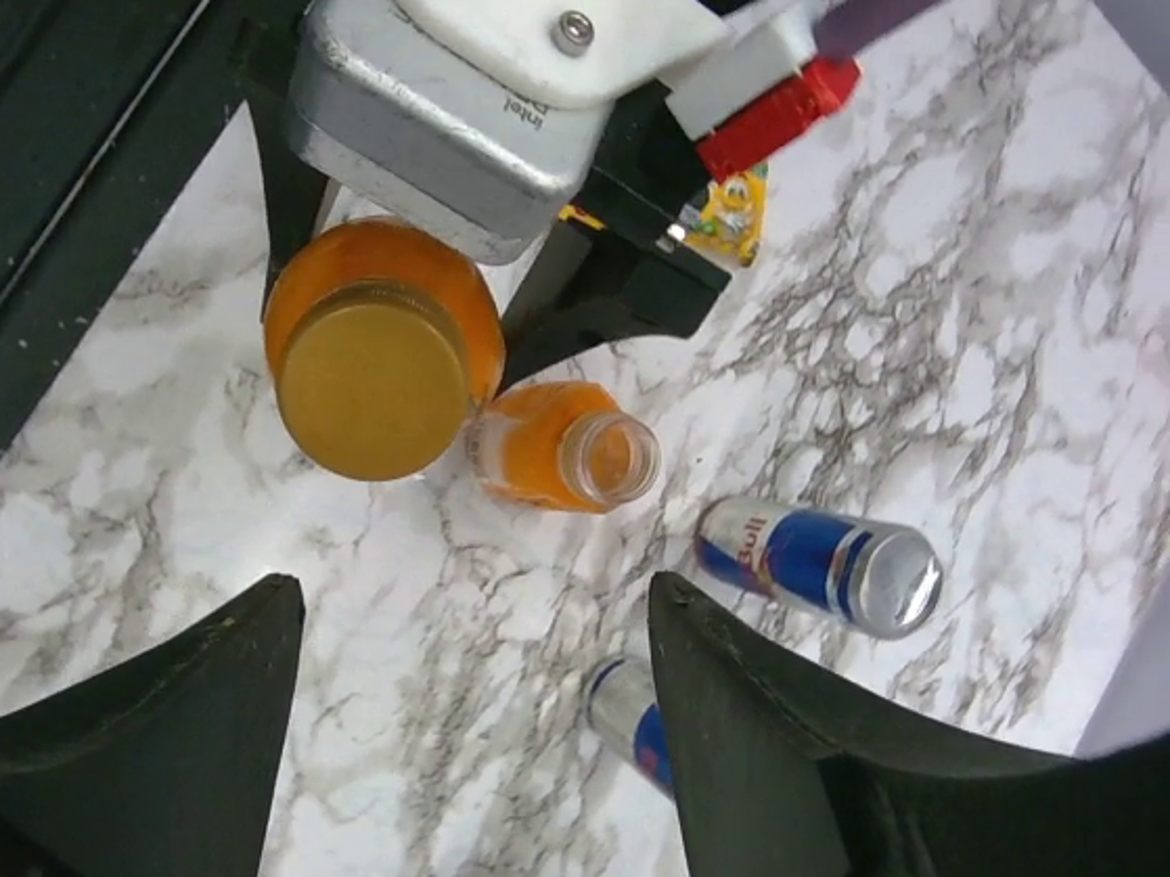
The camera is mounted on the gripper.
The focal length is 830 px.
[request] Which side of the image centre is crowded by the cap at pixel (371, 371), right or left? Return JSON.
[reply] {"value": "left"}
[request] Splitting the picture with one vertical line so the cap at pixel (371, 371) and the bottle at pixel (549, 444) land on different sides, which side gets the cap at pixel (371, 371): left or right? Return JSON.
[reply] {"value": "left"}
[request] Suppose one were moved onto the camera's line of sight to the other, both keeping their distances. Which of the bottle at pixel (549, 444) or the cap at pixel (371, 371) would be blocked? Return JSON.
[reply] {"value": "the bottle"}
